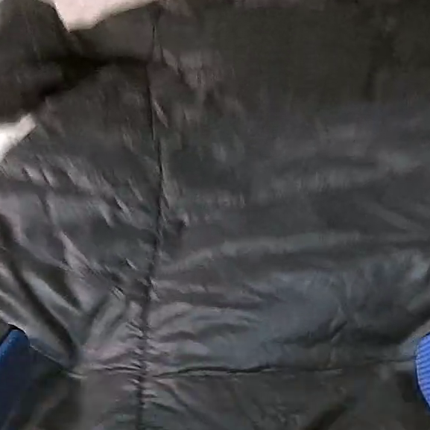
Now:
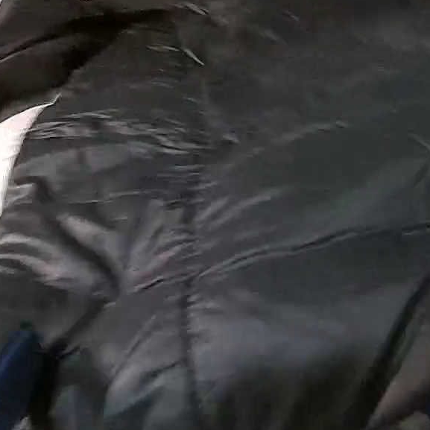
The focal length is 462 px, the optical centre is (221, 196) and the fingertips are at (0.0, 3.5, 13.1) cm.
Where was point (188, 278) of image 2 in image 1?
[142, 372]
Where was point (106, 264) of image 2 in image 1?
[66, 334]
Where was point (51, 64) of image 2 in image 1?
[26, 91]
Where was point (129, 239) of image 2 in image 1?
[89, 318]
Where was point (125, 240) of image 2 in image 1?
[86, 318]
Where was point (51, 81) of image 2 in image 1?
[22, 104]
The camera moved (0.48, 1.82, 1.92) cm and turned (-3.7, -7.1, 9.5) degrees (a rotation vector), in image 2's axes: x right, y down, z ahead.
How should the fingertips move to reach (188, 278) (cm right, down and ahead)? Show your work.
In image 1: (142, 372)
Lens distortion: too large to triangulate
Depth by eye ≈ 12.3 cm
Right of the camera = (x − centre x) × depth ÷ focal length = (188 − 221) × 12.3 ÷ 462 = -0.9 cm
Down from the camera = (y − centre y) × depth ÷ focal length = (278 − 196) × 12.3 ÷ 462 = 2.2 cm
From the fingertips = (right, down, depth) − fingertips = (-0.9, 2.2, 12.3) − (0.0, 3.5, 13.1) = (-0.9, -1.3, -0.8) cm
Would closing now pinch that exact spot? maybe
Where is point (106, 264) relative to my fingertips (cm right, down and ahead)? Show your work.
In image 1: (66, 334)
Lens distortion: too large to triangulate
Depth by eye ≈ 13.8 cm
Right of the camera ≈ -3.6 cm
Down from the camera ≈ 2.1 cm
From the fingertips = (right, down, depth) − fingertips = (-3.6, 2.1, 13.8) − (0.0, 3.5, 13.1) = (-3.6, -1.4, 0.7) cm
Would closing now pinch that exact spot? maybe
